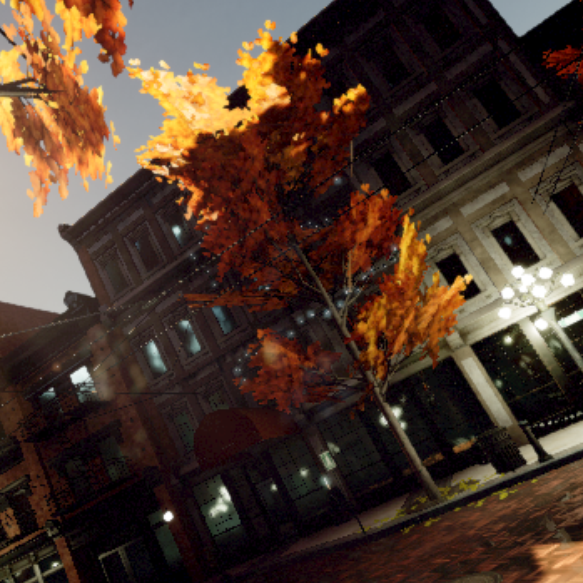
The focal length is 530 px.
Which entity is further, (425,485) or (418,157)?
(418,157)

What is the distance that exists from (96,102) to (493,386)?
13.4 metres

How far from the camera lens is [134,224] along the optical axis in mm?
20340

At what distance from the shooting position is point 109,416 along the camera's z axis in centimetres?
1878

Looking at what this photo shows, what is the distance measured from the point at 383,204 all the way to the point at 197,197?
4401 mm

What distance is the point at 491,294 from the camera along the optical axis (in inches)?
638

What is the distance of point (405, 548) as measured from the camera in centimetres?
939

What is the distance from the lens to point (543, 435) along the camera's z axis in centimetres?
1512

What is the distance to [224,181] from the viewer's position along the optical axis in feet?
39.4

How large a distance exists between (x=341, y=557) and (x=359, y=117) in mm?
9549

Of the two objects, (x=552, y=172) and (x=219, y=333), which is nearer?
(x=552, y=172)

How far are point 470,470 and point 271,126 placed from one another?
33.6 feet

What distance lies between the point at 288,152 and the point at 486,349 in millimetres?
7949

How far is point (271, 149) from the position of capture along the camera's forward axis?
1224cm

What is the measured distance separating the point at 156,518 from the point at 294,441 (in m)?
5.71

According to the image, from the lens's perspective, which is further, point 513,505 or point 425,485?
point 425,485

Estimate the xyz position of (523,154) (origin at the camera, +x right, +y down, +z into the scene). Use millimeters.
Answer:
(6027, -3521, 16461)

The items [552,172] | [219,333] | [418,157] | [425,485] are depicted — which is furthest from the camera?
[219,333]

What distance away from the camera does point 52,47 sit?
14.1 ft

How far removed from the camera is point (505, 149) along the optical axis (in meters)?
16.5

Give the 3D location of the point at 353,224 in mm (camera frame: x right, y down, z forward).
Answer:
(1216, -1362, 12284)

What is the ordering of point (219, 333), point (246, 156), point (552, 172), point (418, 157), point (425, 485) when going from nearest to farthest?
point (246, 156), point (425, 485), point (552, 172), point (418, 157), point (219, 333)

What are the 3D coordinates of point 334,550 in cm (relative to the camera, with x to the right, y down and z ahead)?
(99, 603, 1207)
